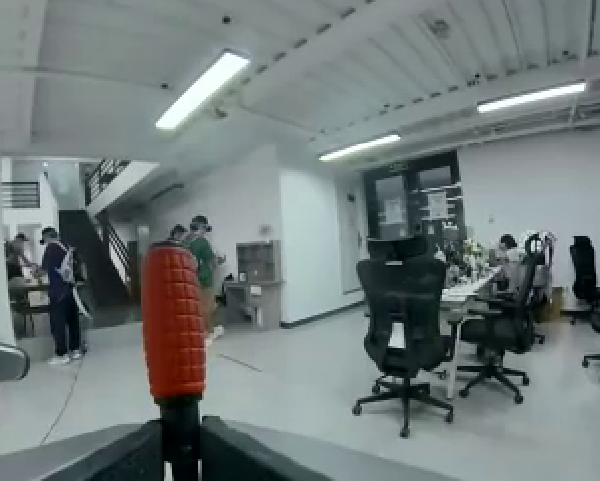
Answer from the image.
[request] Give me the depth of the red handle at (171, 317).
[reply] roughly 0.10 m
[request] How far off is pixel (333, 309) from whoever took this picture?
[reply] roughly 4.98 m
[request] Distance of pixel (351, 167) from the lens?
[reply] roughly 5.60 m
[request] Pixel (224, 8) vs pixel (159, 64): is the first one farther from the camera?
[reply] no
[request] Please determine whether pixel (385, 432) is closer to the camera than pixel (264, 12).
[reply] yes
[request] Distance of pixel (296, 84) from camera < 7 m?
[reply] yes
